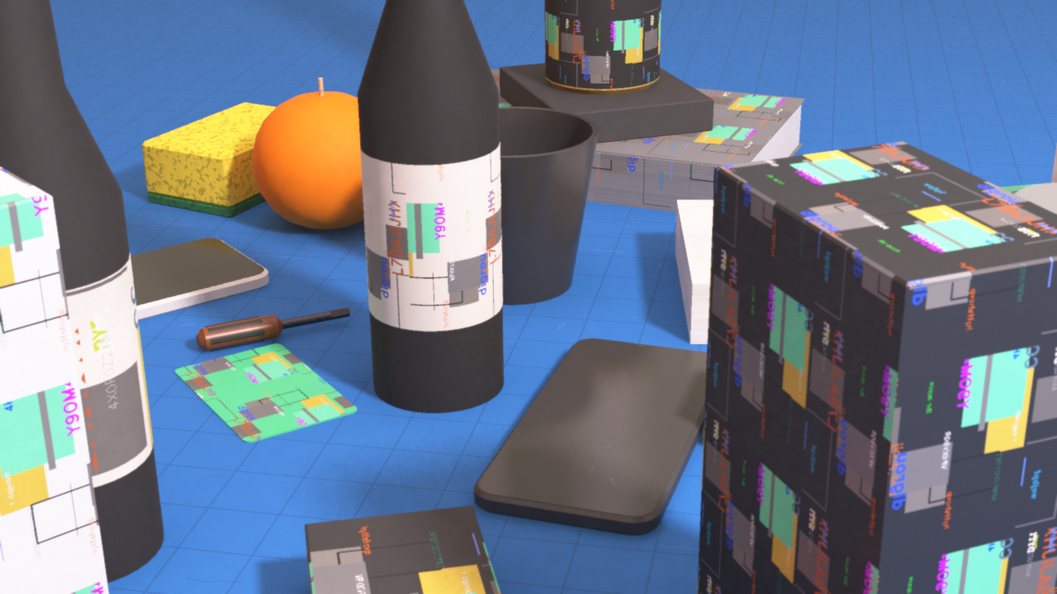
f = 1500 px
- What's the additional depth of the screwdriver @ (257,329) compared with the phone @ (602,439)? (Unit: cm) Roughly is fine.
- 11 cm
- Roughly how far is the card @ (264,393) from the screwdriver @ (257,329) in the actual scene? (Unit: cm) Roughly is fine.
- 6 cm
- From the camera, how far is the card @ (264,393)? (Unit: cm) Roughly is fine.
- 68 cm
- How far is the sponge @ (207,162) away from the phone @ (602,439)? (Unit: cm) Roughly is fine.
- 37 cm
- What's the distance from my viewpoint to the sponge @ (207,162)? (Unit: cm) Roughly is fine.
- 89 cm
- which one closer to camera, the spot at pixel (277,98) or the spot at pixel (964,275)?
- The spot at pixel (964,275)
